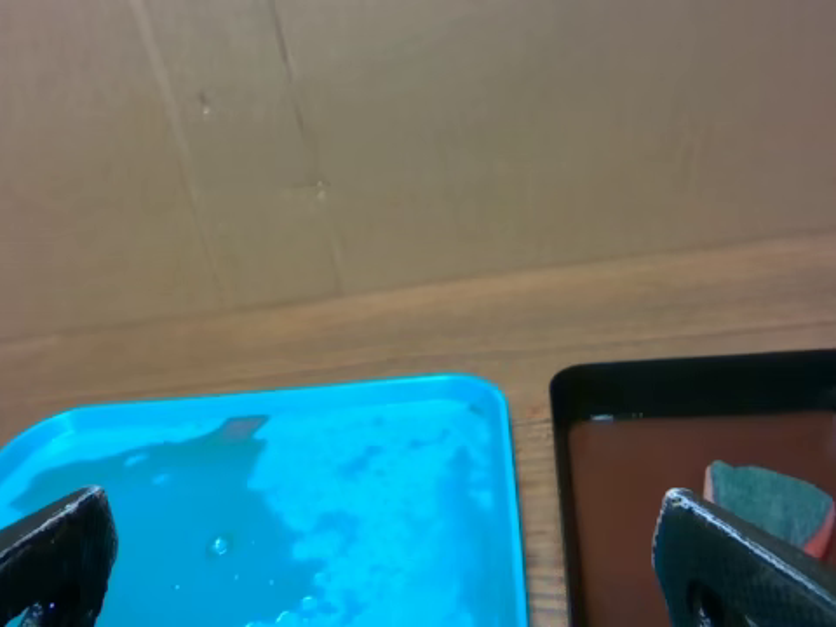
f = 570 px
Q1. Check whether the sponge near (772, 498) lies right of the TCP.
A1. Yes.

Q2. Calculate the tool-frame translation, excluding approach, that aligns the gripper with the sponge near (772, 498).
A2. Shift 0.18 meters right and 0.12 meters down.

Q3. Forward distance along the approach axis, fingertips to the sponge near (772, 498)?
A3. I'd say 0.13 meters.

